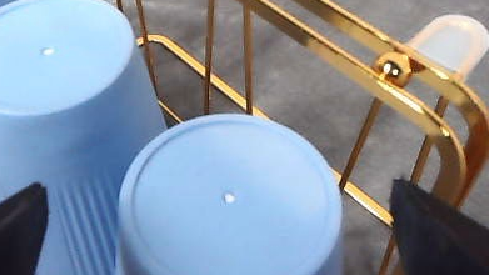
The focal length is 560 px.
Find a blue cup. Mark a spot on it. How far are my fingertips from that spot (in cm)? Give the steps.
Where the fingertips would meet: at (223, 199), depth ~ 12.3 cm
Blue cup: at (229, 246), depth ~ 13.3 cm
Ahead = object depth - fingertip depth = 13.3 - 12.3 = 1.0 cm
Right of the fingertips ~ 0.1 cm
Down from the fingertips ~ 1.3 cm
Straight-line distance = sqrt(ahead**2 + right**2 + down**2) = sqrt(1.0**2 + 0.1**2 + 1.3**2) = 1.6 cm
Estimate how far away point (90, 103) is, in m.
0.17
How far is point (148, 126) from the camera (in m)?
0.20
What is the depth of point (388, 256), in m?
0.25
